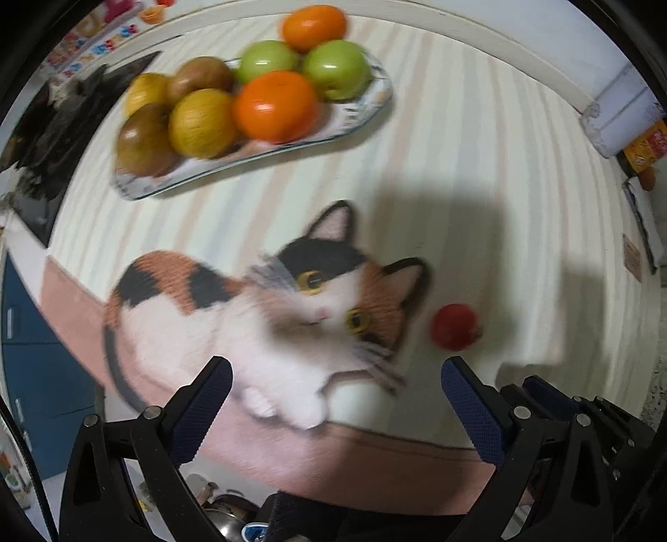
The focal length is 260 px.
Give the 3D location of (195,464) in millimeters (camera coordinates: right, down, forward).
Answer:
(-138, 178, 176)

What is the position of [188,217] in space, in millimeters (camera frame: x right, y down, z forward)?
(-135, -60, 201)

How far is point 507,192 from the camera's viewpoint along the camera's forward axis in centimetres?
19.8

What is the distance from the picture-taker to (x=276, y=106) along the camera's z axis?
0.150m

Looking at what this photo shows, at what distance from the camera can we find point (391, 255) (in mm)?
193

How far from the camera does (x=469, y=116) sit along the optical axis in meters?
0.209

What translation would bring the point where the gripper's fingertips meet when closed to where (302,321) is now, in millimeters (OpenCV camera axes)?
(-24, -6, 59)

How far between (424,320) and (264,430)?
0.157 metres

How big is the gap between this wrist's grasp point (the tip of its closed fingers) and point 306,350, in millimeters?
62

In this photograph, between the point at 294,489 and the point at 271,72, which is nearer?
the point at 271,72

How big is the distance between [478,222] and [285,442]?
249mm

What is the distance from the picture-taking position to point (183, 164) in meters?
0.192

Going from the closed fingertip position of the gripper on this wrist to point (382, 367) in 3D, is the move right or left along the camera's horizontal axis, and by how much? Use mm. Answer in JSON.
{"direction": "right", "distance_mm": 35}

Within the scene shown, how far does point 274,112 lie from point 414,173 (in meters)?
0.126

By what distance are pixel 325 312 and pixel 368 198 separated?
9.7 centimetres

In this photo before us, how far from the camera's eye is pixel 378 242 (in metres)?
0.195

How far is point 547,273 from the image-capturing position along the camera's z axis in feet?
0.618

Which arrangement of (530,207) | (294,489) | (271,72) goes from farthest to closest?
1. (530,207)
2. (294,489)
3. (271,72)

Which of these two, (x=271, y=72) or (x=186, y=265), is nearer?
(x=271, y=72)

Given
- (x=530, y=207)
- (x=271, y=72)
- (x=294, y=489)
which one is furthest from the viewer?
(x=530, y=207)

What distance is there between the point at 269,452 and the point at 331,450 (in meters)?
0.053

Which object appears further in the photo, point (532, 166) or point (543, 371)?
point (532, 166)

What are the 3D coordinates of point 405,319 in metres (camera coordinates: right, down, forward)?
(0.053, 0.028, 0.188)

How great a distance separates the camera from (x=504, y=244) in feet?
0.631

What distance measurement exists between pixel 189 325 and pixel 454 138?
0.303m

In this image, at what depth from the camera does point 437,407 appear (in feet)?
0.586

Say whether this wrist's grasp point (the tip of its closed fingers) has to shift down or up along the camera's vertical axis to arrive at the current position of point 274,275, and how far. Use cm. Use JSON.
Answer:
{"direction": "up", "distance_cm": 4.1}
